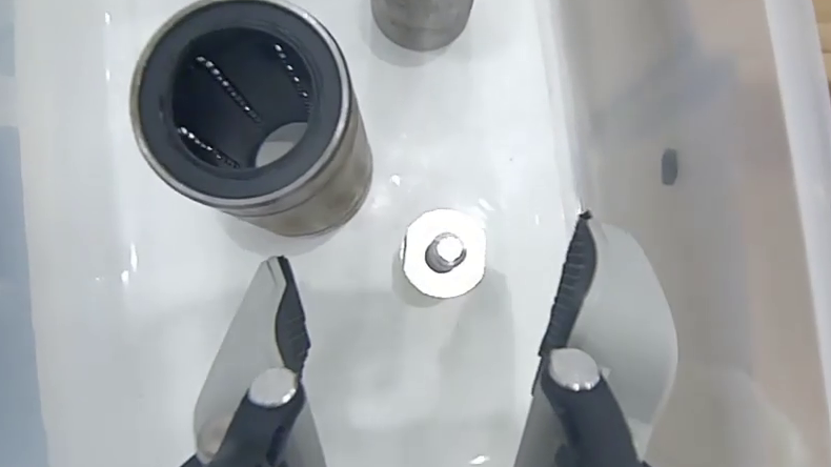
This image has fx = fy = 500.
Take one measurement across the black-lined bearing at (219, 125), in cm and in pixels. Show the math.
True span: about 5.0 cm
Edges: (139, 146), (350, 93)
Apparent span = sqrt((350 - 139)^2 + (146 - 93)^2) = 218 px
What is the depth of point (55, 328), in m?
0.176
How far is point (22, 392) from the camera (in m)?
0.174
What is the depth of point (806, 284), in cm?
9.4
